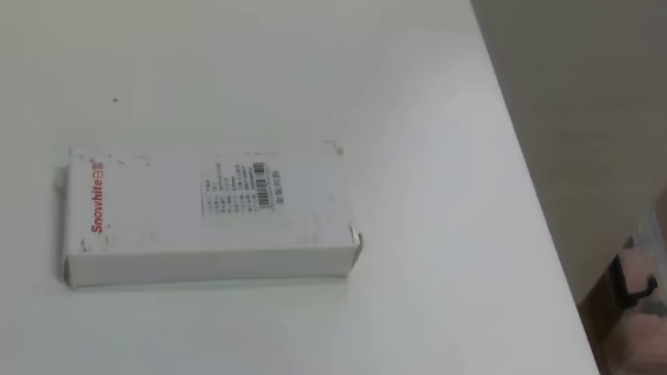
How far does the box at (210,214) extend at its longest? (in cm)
about 15.1 cm
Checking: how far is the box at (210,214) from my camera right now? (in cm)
about 44.5 cm
